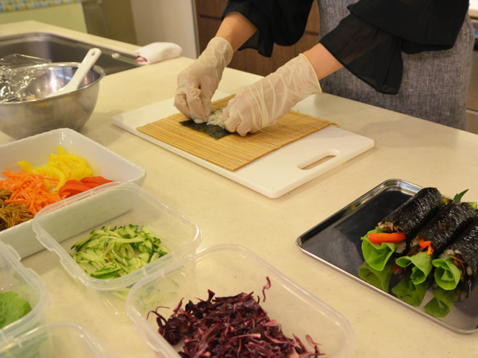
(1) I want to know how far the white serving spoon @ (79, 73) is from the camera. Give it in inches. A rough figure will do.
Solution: It's about 46 in away.
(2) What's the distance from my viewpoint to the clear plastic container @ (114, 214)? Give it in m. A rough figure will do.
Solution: Somewhere near 0.88 m.
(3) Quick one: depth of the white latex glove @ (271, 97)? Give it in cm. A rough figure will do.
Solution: That's 111 cm.
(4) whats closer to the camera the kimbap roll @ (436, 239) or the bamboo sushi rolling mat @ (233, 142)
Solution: The kimbap roll.
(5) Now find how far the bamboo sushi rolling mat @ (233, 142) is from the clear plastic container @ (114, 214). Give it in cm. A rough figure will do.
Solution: Roughly 29 cm.
